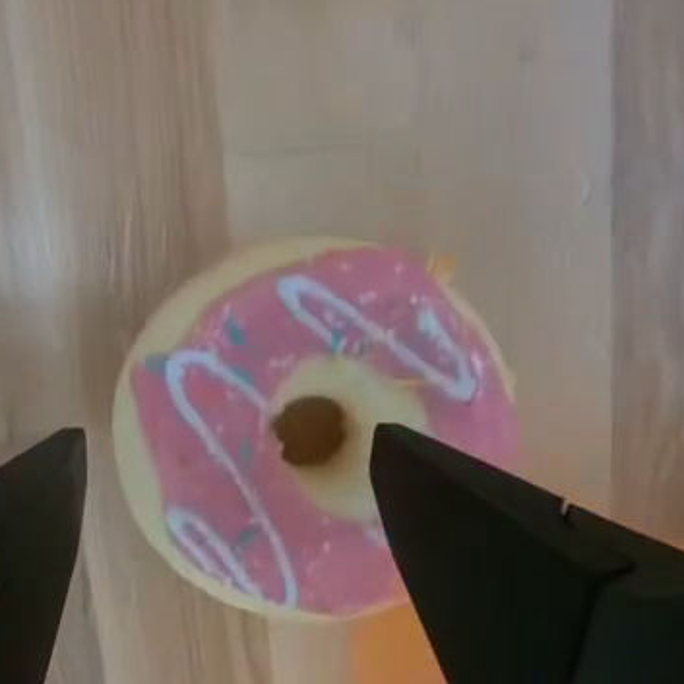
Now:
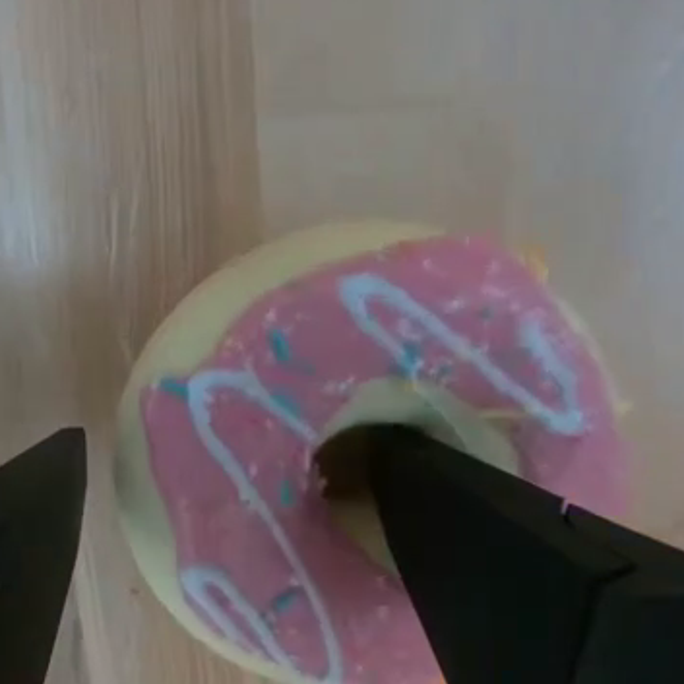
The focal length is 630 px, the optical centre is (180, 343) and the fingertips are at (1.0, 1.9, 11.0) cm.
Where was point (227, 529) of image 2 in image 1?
[200, 479]
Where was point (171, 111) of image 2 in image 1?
[156, 148]
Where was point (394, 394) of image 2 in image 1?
[328, 369]
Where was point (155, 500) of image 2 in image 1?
[144, 454]
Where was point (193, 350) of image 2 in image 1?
[170, 336]
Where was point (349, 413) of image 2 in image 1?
[294, 385]
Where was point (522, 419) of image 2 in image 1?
[426, 387]
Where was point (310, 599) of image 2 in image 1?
[269, 536]
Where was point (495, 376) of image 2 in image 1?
[402, 353]
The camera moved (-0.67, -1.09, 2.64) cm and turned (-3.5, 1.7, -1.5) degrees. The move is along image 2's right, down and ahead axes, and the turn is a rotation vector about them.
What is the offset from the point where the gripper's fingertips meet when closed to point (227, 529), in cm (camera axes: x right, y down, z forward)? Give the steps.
Same point in image 1: (200, 479)
Lens distortion: small
Corrected for the turn = (200, 479) rotated by (3.5, -1.7, 1.5) degrees = (178, 439)
Shift in y = 439 - 529 = -90 px
Pixels from centre = 439 - 343 = 96 px
Depth = (focal length * move down - pixels from centre * move ahead) / shift = (630 * (-1.09) - 96 * 2.64) / (-90) = (-686.7 - 253.44) / (-90) = -940.14 / (-90) = 10.4 cm
Right of the camera = (x - centre x) * depth / focal length = (227 - 180) * 10.4 / 630 = 0.8 cm
Down from the camera = (y - centre y) * depth / focal length = (529 - 343) * 10.4 / 630 = 3.1 cm
From the fingertips = (right, down, depth) - fingertips = (0.8, 3.1, 10.4) - (1.0, 1.9, 11.0) = (-0.2, 1.2, -0.6) cm
If I closed now, would that point be between the fingertips? yes
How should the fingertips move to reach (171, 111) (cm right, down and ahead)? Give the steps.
Same point in image 1: (156, 148)
Lens distortion: small
Corrected for the turn = (156, 148) rotated by (3.5, -1.7, 1.5) degrees = (142, 104)
Shift in x = 142 - 171 = -29 px
Pixels from centre = 142 - 180 = -38 px
Depth = (focal length * move right - pixels from centre * move ahead) / shift = (630 * (-0.67) - (-38) * 2.64) / (-29) = (-422.1 - (-100.32)) / (-29) = -321.78 / (-29) = 11.1 cm
Right of the camera = (x - centre x) * depth / focal length = (171 - 180) * 11.1 / 630 = -0.2 cm
Down from the camera = (y - centre y) * depth / focal length = (111 - 343) * 11.1 / 630 = -4.1 cm
From the fingertips = (right, down, depth) - fingertips = (-0.2, -4.1, 11.1) - (1.0, 1.9, 11.0) = (-1.2, -6.0, 0.1) cm
If I closed now, would that point be between the fingertips? no
